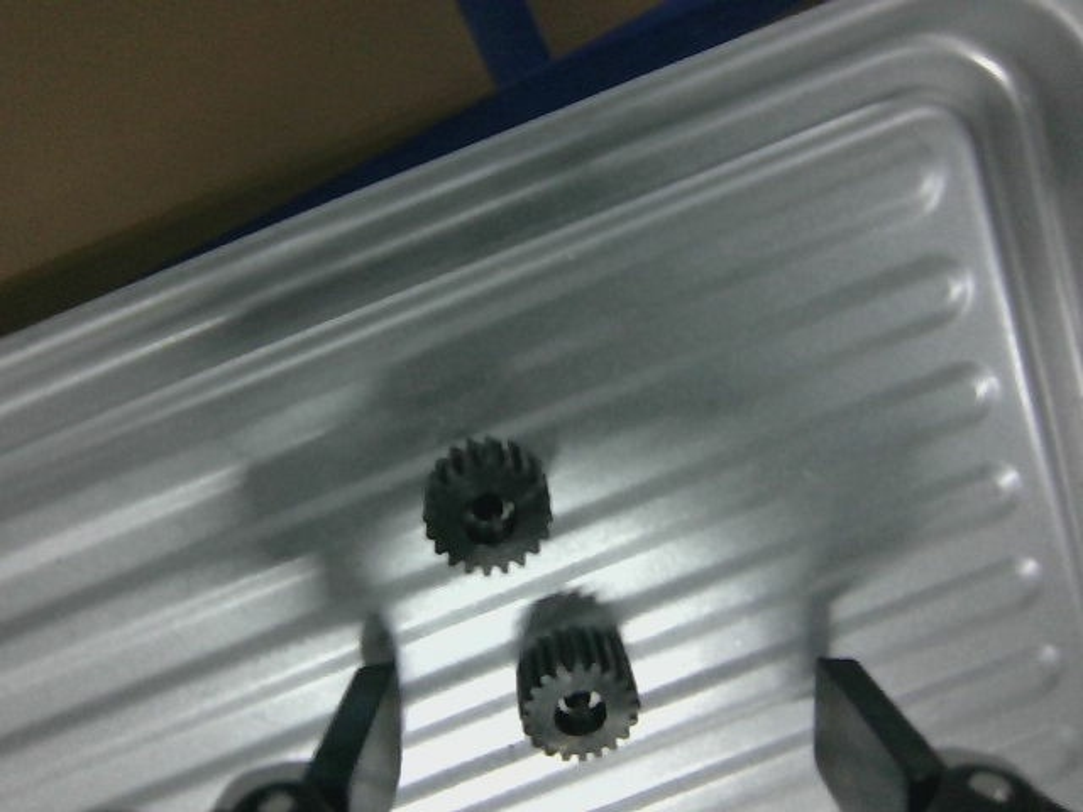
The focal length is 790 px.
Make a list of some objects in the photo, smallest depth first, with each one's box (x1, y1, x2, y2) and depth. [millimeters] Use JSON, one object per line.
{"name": "black gear", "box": [423, 438, 552, 575], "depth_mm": 133}
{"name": "silver metal tray", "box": [0, 0, 1083, 812], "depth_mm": 136}
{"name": "black gear", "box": [518, 628, 640, 760], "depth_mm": 142}

